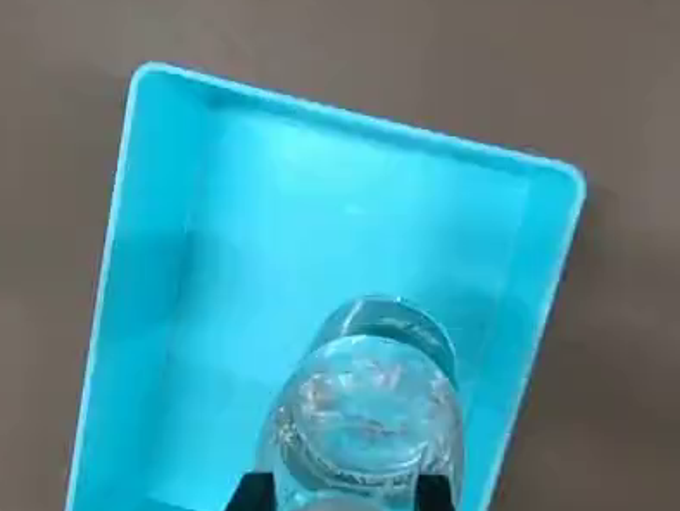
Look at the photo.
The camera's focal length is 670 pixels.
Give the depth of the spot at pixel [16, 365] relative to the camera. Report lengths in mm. 499 millimetres
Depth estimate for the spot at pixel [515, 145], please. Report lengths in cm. 43.4 centimetres
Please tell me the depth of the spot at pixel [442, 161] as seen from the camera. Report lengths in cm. 44.1 centimetres
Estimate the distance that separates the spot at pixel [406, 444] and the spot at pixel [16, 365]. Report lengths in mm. 417 millimetres
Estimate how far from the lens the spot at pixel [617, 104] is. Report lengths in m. 0.423 metres
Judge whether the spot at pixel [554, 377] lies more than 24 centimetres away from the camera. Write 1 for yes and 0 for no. 1
